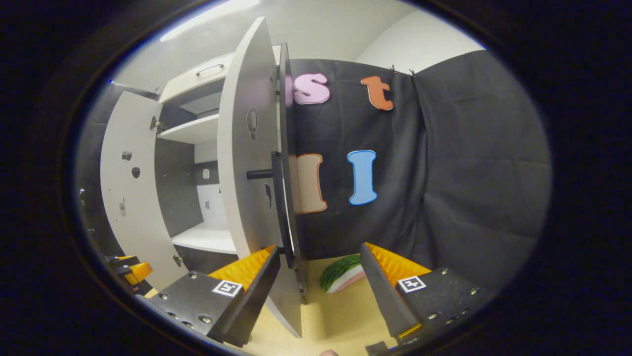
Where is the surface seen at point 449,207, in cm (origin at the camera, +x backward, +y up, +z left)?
(-59.7, -15.6, -70.2)

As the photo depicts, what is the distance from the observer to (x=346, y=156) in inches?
28.22

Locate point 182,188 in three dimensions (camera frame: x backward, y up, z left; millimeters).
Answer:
(-494, -31, 572)

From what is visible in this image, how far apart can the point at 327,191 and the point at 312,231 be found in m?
0.242

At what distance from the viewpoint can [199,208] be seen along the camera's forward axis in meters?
0.598

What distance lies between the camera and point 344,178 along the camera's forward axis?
0.730m

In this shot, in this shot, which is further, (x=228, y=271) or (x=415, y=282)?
(x=228, y=271)

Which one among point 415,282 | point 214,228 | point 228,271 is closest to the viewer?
point 415,282

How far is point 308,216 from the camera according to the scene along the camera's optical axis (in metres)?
0.742

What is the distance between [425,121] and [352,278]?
971 mm

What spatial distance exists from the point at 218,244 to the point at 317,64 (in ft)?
3.477

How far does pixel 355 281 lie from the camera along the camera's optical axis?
1.805 feet

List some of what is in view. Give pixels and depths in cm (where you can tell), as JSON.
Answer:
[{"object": "dark handle", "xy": [279, 198]}, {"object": "toy watermelon slice", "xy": [340, 272], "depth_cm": 52.0}]

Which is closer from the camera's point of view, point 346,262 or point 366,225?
point 346,262

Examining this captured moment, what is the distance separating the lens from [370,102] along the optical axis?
0.686m

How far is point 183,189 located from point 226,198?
2.066ft

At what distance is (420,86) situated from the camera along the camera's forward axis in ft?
2.073

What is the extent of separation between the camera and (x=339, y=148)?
27.97 inches
